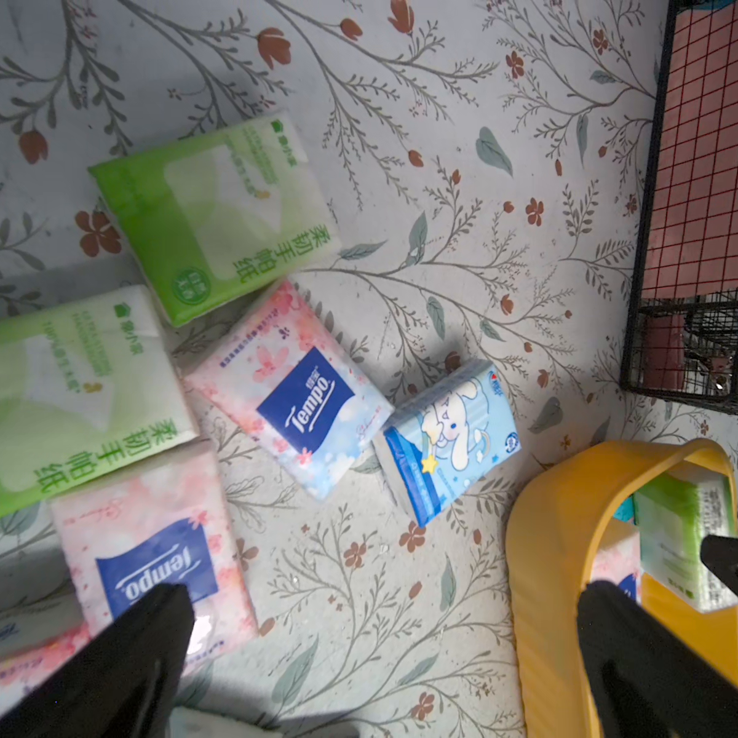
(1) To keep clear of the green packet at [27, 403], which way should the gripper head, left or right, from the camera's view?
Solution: Right
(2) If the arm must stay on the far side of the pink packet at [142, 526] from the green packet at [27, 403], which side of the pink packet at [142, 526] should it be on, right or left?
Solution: Right
